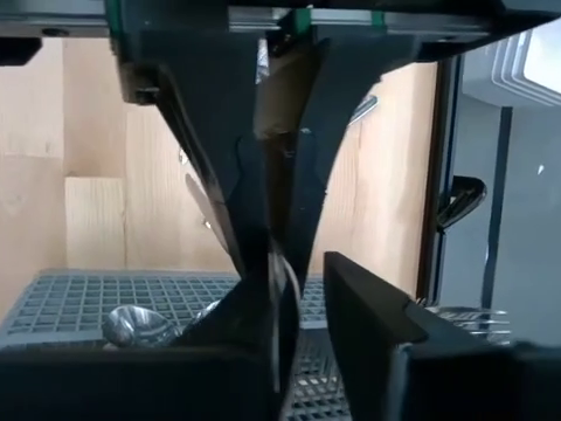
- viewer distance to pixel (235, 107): 90 mm
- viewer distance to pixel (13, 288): 293 mm
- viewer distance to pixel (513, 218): 1806 mm
